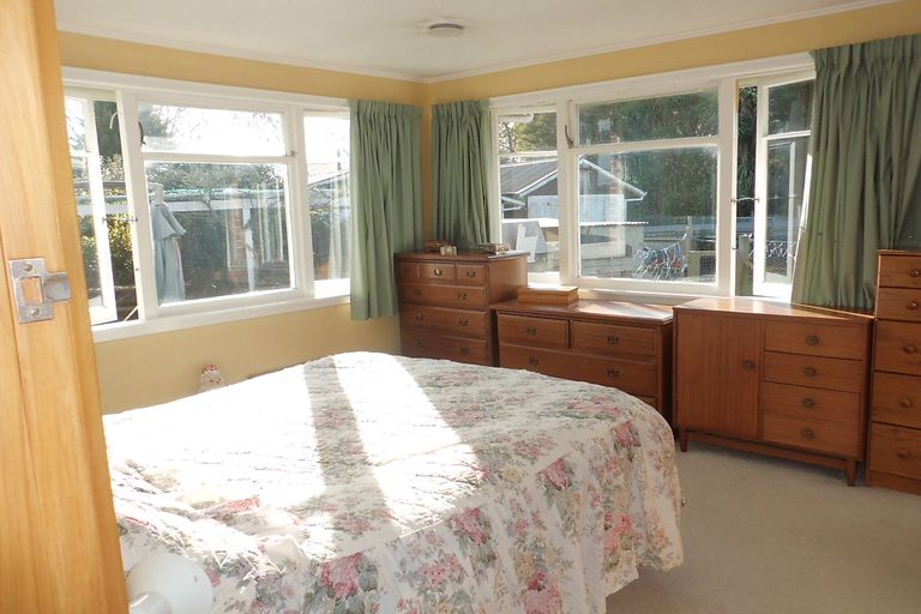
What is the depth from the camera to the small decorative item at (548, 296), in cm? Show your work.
Edge pixels: (517, 295), (579, 296)
Actual span across the view ≈ 41.9 cm
Span in the image = √((579 − 517)² + (296 − 295)²) = 62 px
Focal length ≈ 670 px
Depth = focal length × actual span / span in the image = 670 × 41.9 / 62 = 452.8 cm
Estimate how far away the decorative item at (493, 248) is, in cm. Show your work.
Edge pixels: (478, 248), (510, 248)
Actual span across the view ≈ 22.6 cm
Span in the image = 510 − 478 = 32 px
Depth = focal length × actual span / span in the image = 670 × 22.6 / 32 = 473.2 cm
